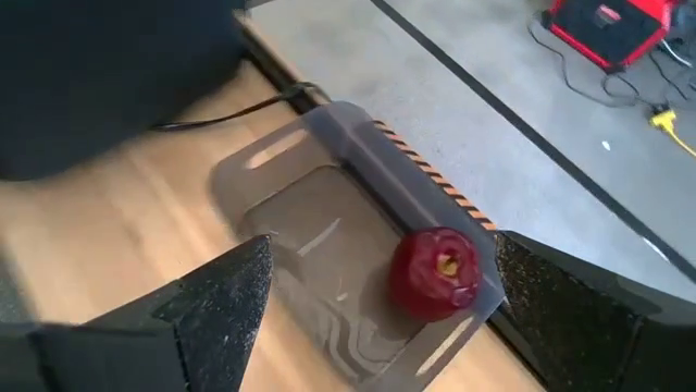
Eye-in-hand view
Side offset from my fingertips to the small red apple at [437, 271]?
Approximately 5.0 cm right.

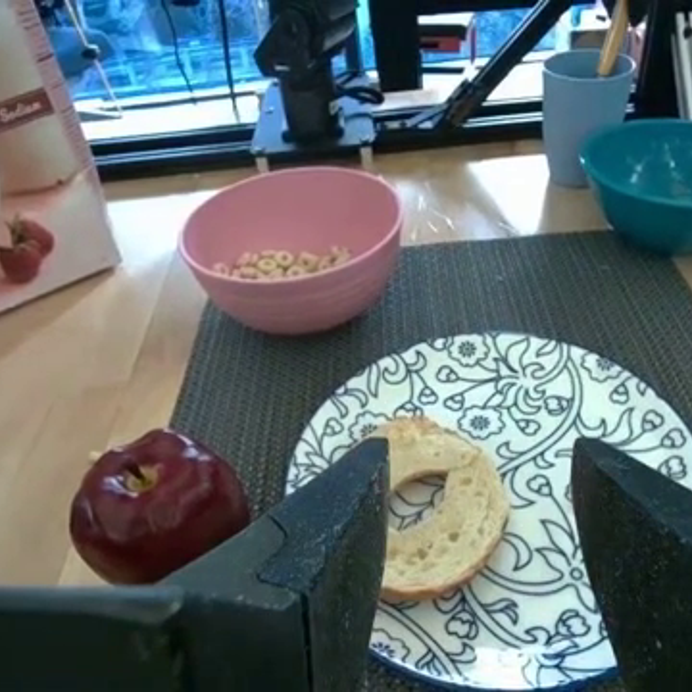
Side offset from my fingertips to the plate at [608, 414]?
Approximately 9.5 cm right.

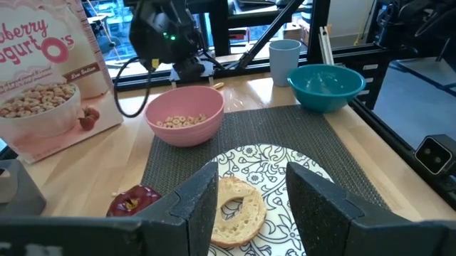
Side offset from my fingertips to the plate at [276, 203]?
Approximately 5.4 cm right.

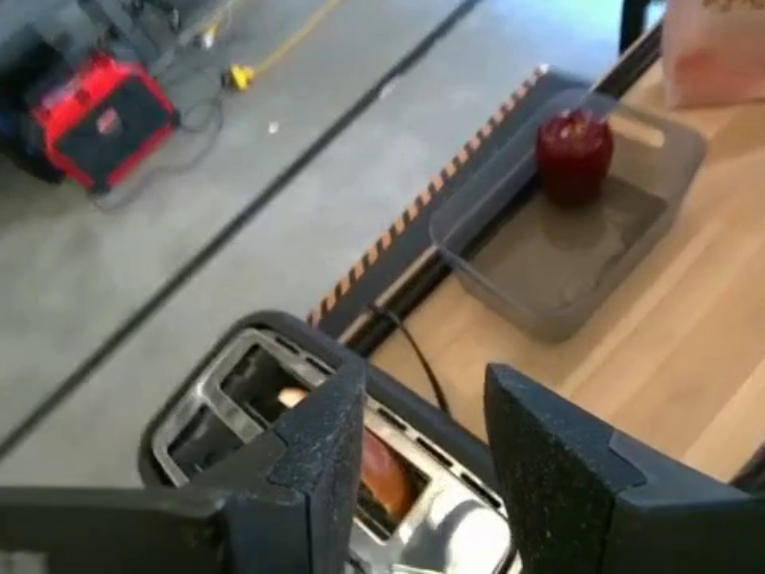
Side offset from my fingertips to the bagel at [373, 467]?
Approximately 1.1 cm left.

